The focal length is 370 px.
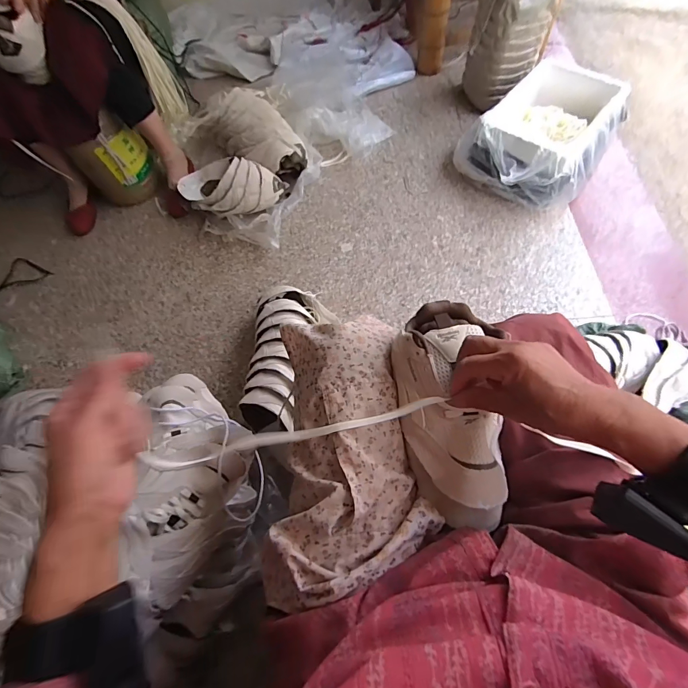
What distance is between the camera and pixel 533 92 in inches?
45.68

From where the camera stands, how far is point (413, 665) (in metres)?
0.197

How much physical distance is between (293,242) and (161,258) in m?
0.388

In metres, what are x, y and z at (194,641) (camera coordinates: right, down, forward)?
(-0.231, 0.458, 0.567)

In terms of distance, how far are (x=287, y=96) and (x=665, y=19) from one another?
158.1 centimetres

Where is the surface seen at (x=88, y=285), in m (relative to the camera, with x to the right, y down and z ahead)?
(-0.723, -0.167, 1.042)

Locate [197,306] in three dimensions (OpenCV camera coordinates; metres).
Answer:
(-0.392, -0.099, 0.986)

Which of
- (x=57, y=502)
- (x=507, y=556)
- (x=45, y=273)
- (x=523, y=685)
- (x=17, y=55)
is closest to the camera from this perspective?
(x=523, y=685)

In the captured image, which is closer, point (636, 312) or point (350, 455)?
point (350, 455)

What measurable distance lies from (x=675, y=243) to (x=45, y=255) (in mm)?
1768

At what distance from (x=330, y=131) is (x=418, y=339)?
1042 mm

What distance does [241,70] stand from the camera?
54.41 inches

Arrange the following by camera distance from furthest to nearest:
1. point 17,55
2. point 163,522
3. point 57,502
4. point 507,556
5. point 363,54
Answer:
point 363,54, point 17,55, point 163,522, point 507,556, point 57,502

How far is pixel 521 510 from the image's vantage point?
362mm

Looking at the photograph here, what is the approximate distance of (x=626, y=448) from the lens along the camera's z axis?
26.9 centimetres

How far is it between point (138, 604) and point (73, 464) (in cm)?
34.2

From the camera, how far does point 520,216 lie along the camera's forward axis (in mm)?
1024

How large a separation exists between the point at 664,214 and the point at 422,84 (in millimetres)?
892

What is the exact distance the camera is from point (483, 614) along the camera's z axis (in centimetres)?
25.5

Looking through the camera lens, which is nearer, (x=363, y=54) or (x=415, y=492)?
(x=415, y=492)

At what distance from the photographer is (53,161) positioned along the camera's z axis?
1021 mm

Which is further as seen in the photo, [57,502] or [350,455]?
[350,455]

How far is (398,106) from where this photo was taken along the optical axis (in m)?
1.290
